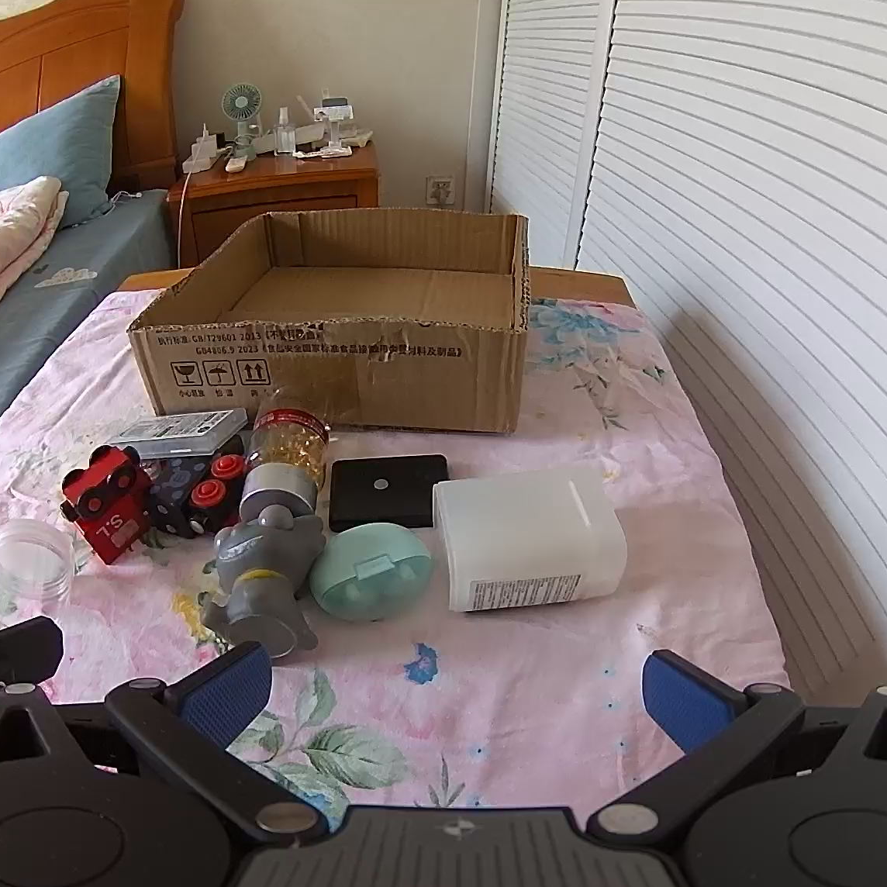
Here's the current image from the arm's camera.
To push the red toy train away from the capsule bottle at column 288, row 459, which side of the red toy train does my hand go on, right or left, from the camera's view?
Right
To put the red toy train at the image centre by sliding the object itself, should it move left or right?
Right
